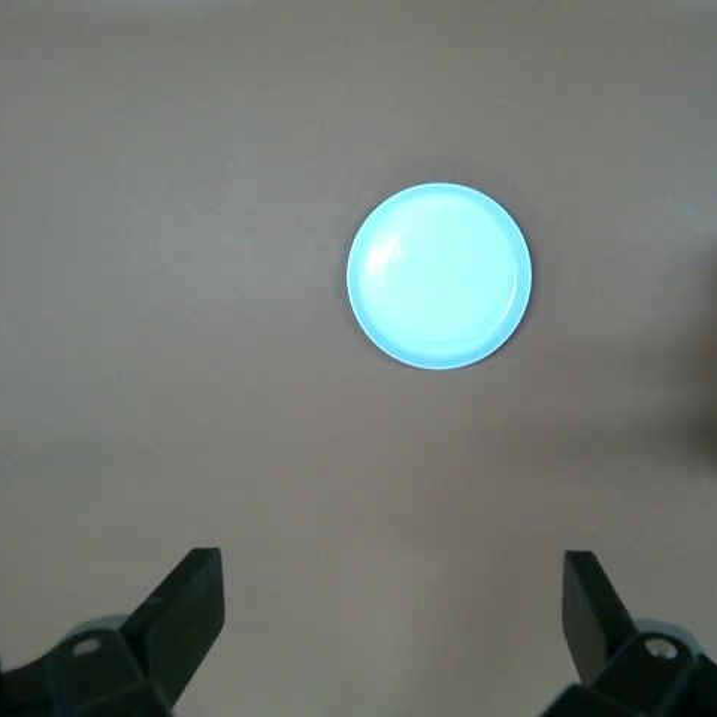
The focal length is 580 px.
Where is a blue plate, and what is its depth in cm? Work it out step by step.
Location: (439, 262)
Edges: (347, 276), (531, 276)
Size in the image = 531 - 347 = 184 px
Actual size ~ 18.6 cm
Distance = focal length * actual size / size in the image = 580 * 18.6 / 184 = 58.6 cm
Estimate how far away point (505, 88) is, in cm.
57.2
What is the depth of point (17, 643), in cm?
68.2
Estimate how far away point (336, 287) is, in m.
0.607
